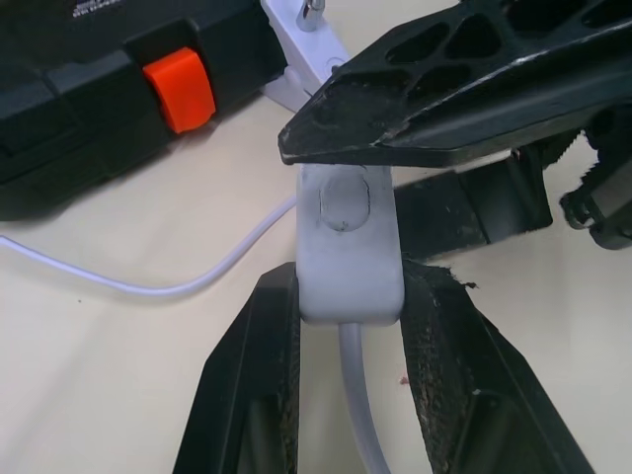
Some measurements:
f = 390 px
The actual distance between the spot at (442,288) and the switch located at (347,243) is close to 2.3 centimeters.
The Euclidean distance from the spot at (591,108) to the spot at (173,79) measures 20.1 centimeters.
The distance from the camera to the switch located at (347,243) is 8.6 centimeters.
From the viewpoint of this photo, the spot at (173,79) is 20.8 centimeters away.
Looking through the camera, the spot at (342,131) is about 7.9 centimeters away.
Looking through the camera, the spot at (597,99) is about 6.0 centimeters away.
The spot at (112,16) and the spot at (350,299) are 21.0 centimeters apart.
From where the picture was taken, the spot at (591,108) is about 6.1 centimeters away.
